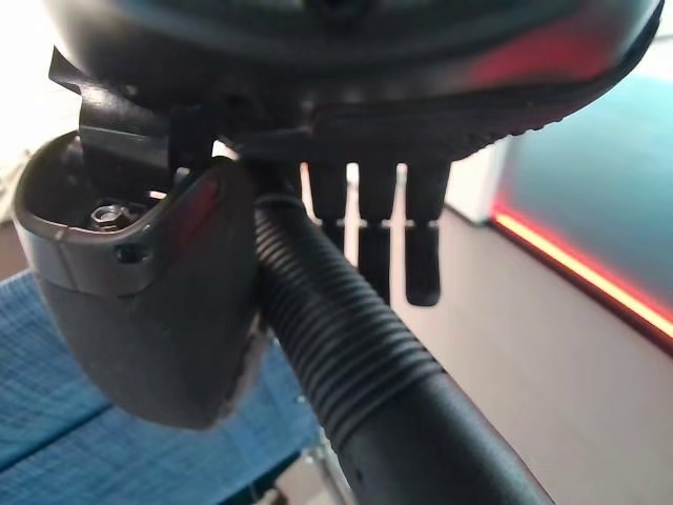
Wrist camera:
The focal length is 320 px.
Input: how much further back is pixel (596,270) compared to pixel (74,325)
A rough figure will do.
Output: about 38 inches
Input: Which has the lower depth value, pixel (603,291) or pixel (185,168)?
Output: pixel (185,168)
Input: Measure pixel (460,398) to pixel (185,168), straight line. A rough figure will do.
Output: about 3 inches
